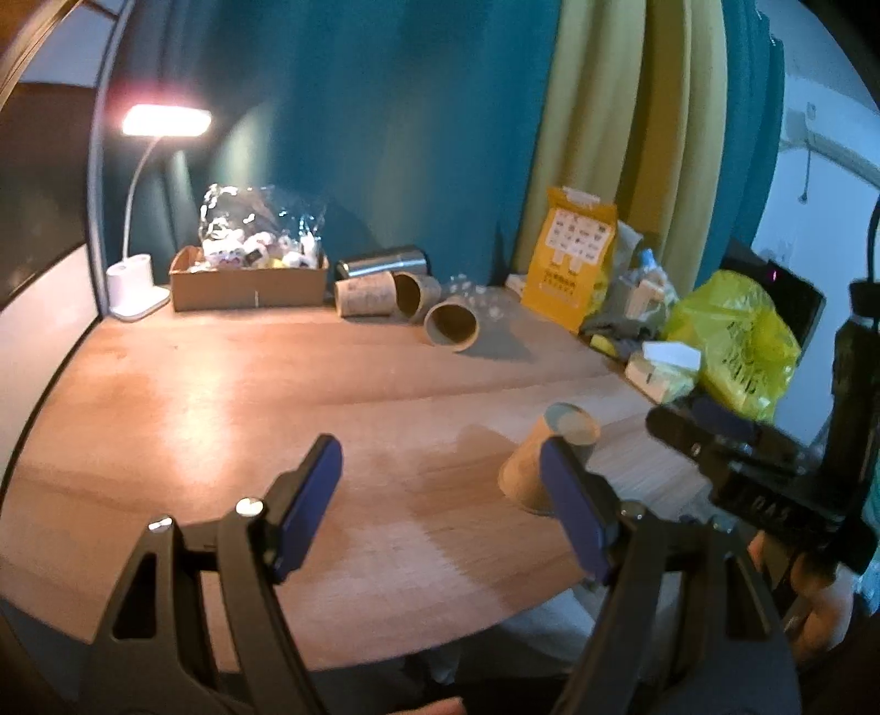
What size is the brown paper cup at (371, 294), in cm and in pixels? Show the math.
True size ≈ 9.4 cm
Opposite edges: (335, 297), (395, 293)
Apparent size = √((395 − 335)² + (297 − 293)²) = 60 px
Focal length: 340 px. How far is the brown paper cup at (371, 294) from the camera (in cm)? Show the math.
Depth = focal length × true size / apparent size = 340 × 9.4 / 60 = 53.3 cm
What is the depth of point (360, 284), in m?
0.51
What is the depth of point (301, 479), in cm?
8.6
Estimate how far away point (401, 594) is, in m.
0.20
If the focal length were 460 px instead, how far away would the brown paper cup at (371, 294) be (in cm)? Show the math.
Depth = focal length × true size / apparent size = 460 × 9.4 / 60 = 72.1 cm
